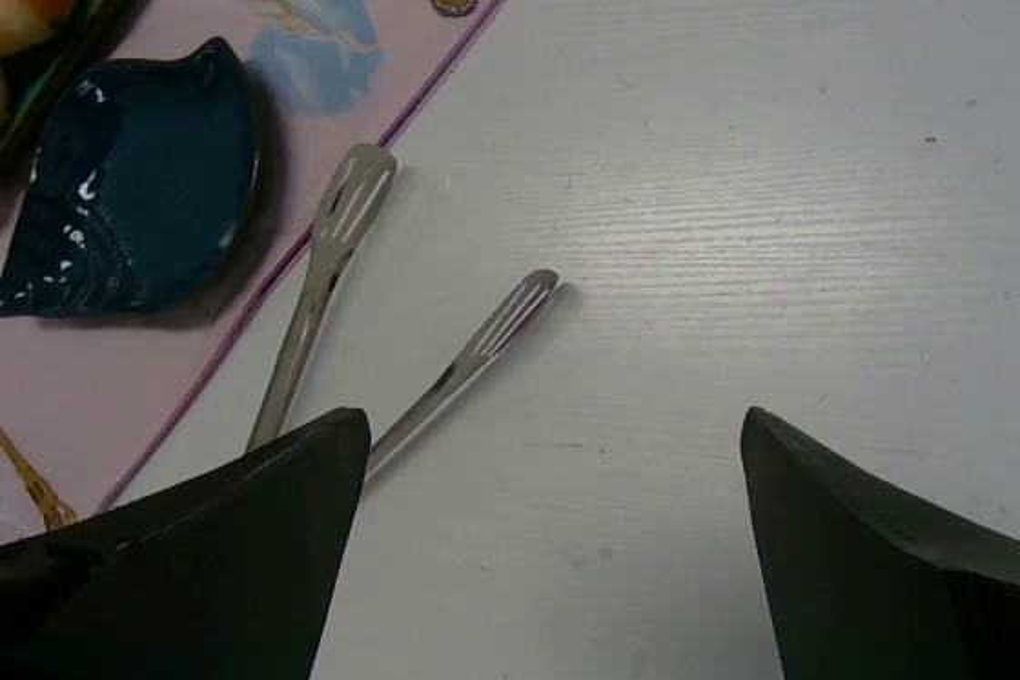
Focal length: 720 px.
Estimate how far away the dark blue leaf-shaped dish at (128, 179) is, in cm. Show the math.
Real size ~ 14.6 cm
Edge pixels: (130, 59), (130, 314)
Apparent size = 314 - 59 = 255 px
Depth = focal length * real size / apparent size = 720 * 14.6 / 255 = 41.2 cm
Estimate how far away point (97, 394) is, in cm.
43.2
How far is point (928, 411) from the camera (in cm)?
30.1
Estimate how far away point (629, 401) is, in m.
0.339
